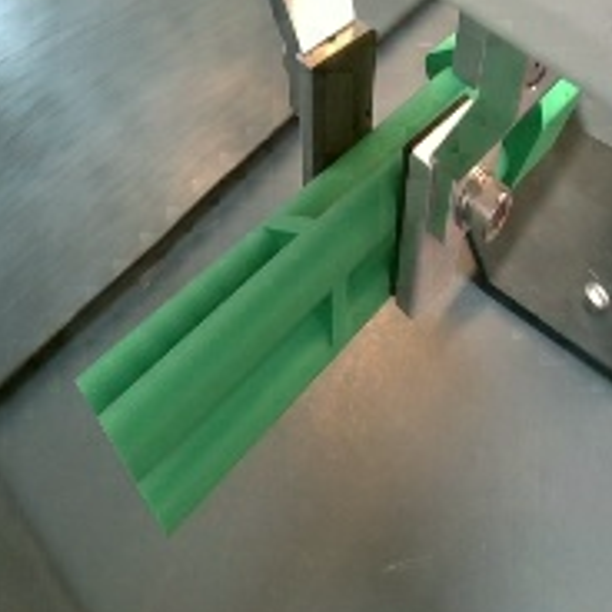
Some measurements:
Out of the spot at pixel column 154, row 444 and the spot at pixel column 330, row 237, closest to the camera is the spot at pixel column 154, row 444.
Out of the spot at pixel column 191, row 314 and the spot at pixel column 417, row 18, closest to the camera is the spot at pixel column 191, row 314.
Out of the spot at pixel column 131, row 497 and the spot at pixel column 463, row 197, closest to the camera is the spot at pixel column 463, row 197.
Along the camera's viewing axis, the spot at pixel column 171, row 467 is 0.10 metres out.
